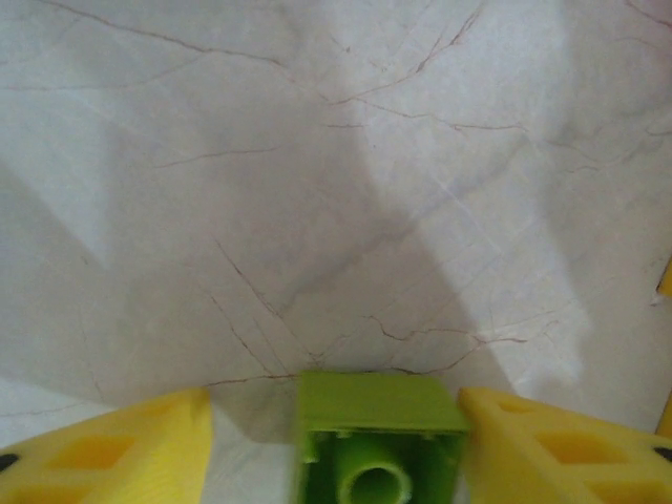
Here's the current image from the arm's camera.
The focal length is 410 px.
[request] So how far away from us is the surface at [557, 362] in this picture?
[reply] about 10.2 cm
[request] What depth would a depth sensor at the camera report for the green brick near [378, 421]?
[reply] about 7.5 cm
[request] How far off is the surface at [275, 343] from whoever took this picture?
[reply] about 9.2 cm
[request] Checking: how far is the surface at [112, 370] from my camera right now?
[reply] about 8.9 cm
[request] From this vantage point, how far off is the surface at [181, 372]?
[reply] about 9.1 cm
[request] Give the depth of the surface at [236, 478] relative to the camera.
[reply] about 9.9 cm
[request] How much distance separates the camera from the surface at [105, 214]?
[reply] about 8.2 cm
